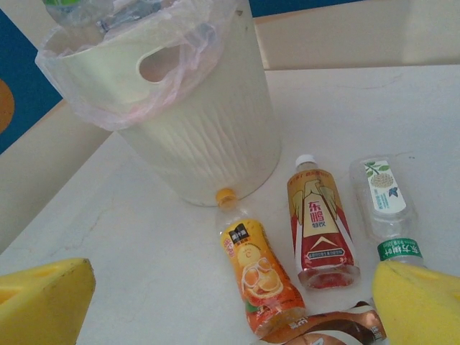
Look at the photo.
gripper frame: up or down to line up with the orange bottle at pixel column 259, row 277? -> Down
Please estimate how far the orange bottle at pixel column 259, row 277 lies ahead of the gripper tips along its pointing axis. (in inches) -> Approximately 6.2 in
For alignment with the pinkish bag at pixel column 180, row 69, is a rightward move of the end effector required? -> No
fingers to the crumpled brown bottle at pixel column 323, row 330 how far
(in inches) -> Approximately 8.8 in
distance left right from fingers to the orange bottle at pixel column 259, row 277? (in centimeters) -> Right: 3.1 cm
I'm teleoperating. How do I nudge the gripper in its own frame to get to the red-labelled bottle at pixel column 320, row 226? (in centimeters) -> Right: 10.0 cm, then down: 12.5 cm, then forward: 18.9 cm
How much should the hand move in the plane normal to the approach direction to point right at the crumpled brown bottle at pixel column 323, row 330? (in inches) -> Right: 3.5 in, then down: 7.1 in
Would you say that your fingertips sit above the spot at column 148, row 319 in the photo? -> Yes
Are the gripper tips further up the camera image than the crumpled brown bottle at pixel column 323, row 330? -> Yes
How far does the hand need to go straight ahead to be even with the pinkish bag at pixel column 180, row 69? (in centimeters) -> Approximately 22.0 cm
